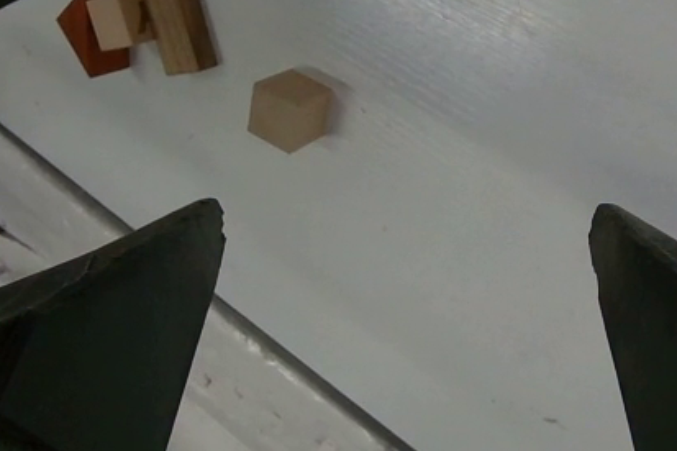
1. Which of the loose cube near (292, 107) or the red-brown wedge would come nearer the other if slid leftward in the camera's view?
the loose cube
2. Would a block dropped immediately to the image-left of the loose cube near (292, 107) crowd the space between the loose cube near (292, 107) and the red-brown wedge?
yes
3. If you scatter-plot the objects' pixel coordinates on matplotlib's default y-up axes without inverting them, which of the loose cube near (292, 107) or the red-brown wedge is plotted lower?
the red-brown wedge
